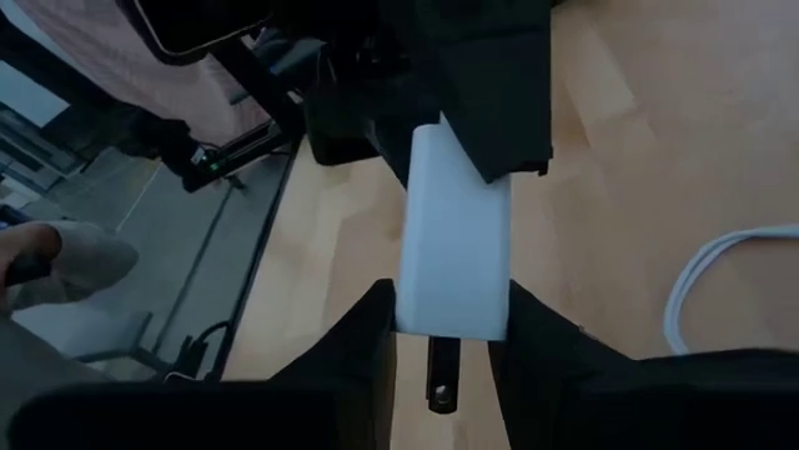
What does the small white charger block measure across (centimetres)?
I'd estimate 2.2 cm.
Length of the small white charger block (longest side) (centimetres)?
About 3.9 cm.
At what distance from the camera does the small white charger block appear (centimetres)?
That's 8.2 cm.
